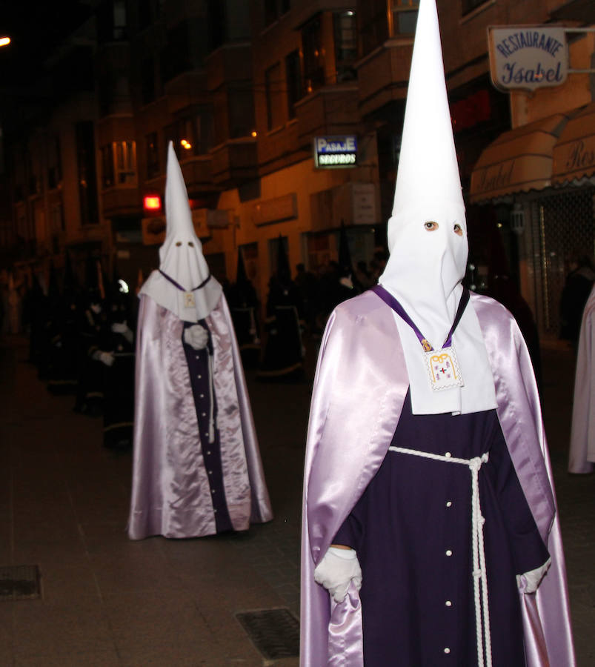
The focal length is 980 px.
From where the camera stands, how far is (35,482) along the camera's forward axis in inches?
362

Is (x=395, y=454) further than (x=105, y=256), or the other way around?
(x=105, y=256)

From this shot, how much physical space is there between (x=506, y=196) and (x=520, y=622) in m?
12.8

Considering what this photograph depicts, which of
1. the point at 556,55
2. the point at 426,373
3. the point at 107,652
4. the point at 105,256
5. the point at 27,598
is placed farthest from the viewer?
the point at 105,256

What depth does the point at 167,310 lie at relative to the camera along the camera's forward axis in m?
7.38

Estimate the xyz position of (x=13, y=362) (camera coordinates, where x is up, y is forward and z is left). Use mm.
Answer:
(-732, 24516, 7095)

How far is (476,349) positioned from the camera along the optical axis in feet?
11.0

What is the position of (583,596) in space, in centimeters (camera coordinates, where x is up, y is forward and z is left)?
(-144, 536, -156)

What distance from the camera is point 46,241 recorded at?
195ft

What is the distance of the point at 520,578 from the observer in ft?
11.0

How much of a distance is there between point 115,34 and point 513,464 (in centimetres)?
4535

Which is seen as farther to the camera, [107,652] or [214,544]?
[214,544]

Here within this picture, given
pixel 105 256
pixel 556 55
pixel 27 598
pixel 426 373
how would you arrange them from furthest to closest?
pixel 105 256 > pixel 556 55 > pixel 27 598 > pixel 426 373

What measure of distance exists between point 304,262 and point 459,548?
26275mm

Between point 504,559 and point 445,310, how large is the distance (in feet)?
2.85

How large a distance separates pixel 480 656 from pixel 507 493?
0.55 m

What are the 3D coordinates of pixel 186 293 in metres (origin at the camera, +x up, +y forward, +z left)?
(0.30, 7.34, 0.83)

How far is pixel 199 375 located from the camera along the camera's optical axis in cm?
729

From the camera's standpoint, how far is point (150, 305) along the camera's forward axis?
7.36 meters

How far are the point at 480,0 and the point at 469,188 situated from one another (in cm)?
336

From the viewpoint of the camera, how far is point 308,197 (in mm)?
28578

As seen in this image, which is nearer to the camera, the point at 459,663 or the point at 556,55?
the point at 459,663

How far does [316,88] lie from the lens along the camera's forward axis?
2625cm
